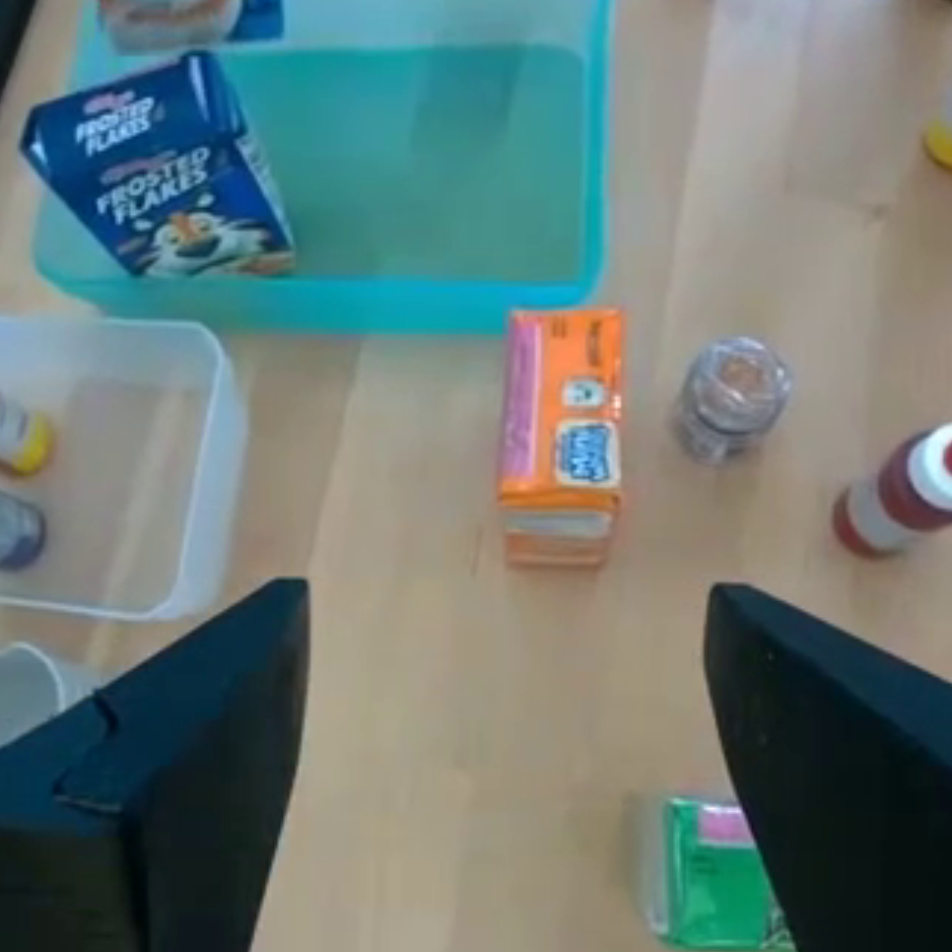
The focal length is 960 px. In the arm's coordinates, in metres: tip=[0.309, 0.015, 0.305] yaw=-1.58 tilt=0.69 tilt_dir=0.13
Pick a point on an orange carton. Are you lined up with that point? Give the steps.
Orange carton: pixel (563, 442)
Spot straight below the gripper: (528, 745)
Gap right in the image ≈ 0.015 m
Gap up in the image ≈ 0.089 m
Image right, in the arm's axes = (cos(yaw), sin(yaw)) = (cos(-1.58), sin(-1.58)) = (-0.009, -1.000)
Image up, in the arm's axes = (-sin(yaw), cos(yaw)) = (1.000, -0.009)
Move = gap right × image right + gap up × image up = 0.015 × (-0.009, -1.000) + 0.089 × (1.000, -0.009) = (0.089, -0.016) m
New position = tip + move = (0.309, 0.015) + (0.089, -0.016) = (0.398, -0.001) m
Distance to move = √(0.089² + (-0.016)²) = 0.090 m
Lined up (within 0.02 m)? 0.090 ≥ 0.02, so no
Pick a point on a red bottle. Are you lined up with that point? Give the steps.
Red bottle: pixel (926, 486)
Spot straight below the gripper: (528, 745)
Gap right in the image ≈ 0.139 m
Gap up in the image ≈ 0.080 m
Image right, in the arm's axes = (cos(yaw), sin(yaw)) = (cos(-1.58), sin(-1.58)) = (-0.009, -1.000)
Image up, in the arm's axes = (-sin(yaw), cos(yaw)) = (1.000, -0.009)
Move = gap right × image right + gap up × image up = 0.139 × (-0.009, -1.000) + 0.080 × (1.000, -0.009) = (0.079, -0.140) m
New position = tip + move = (0.309, 0.015) + (0.079, -0.140) = (0.388, -0.125) m
Distance to move = √(0.079² + (-0.140)²) = 0.161 m
Lined up (within 0.02 m)? 0.161 ≥ 0.02, so no
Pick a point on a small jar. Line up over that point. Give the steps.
Small jar: pixel (734, 394)
Spot straight below the gripper: (528, 745)
Gap right in the image ≈ 0.086 m
Gap up in the image ≈ 0.130 m
Image right, in the arm's axes = (cos(yaw), sin(yaw)) = (cos(-1.58), sin(-1.58)) = (-0.009, -1.000)
Image up, in the arm's axes = (-sin(yaw), cos(yaw)) = (1.000, -0.009)
Move = gap right × image right + gap up × image up = 0.086 × (-0.009, -1.000) + 0.130 × (1.000, -0.009) = (0.129, -0.087) m
New position = tip + move = (0.309, 0.015) + (0.129, -0.087) = (0.438, -0.072) m
Distance to move = √(0.129² + (-0.087)²) = 0.156 m
Lined up to begin with (within 0.02 m)? 0.156 ≥ 0.02, so no
